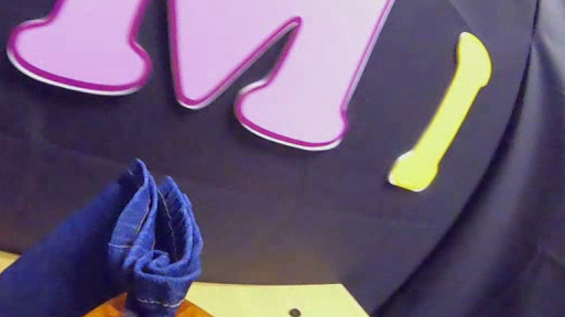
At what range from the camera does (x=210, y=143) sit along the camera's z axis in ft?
1.15

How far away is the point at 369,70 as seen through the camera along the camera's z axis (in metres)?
0.40

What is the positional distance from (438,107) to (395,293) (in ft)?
2.23

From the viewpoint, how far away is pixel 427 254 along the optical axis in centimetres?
85.8

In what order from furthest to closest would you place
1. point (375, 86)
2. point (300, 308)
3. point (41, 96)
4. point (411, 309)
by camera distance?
1. point (411, 309)
2. point (300, 308)
3. point (375, 86)
4. point (41, 96)

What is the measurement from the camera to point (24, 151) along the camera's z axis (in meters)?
0.27

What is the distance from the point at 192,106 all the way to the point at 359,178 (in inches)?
11.30

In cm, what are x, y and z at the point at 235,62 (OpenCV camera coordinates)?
(-3.9, -9.7, 30.3)

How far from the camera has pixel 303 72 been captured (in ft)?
1.13

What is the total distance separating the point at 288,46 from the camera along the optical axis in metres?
0.32

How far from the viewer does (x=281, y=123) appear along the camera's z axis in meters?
0.37

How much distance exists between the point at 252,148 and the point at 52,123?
0.21 meters

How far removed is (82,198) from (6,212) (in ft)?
0.33

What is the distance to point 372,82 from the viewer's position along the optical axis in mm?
408

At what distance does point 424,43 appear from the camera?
0.42 metres

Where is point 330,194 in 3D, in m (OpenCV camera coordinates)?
(0.070, 0.056, 0.492)

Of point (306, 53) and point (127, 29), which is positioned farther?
point (306, 53)

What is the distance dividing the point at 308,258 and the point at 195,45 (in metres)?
0.45

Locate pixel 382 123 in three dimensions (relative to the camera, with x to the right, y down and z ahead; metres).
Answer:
(0.136, -0.048, 0.458)

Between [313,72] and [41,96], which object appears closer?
[41,96]

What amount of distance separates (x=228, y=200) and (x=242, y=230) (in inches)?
2.96

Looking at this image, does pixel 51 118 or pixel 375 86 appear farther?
pixel 375 86

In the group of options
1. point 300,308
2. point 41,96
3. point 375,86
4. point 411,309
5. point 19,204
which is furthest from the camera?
point 411,309
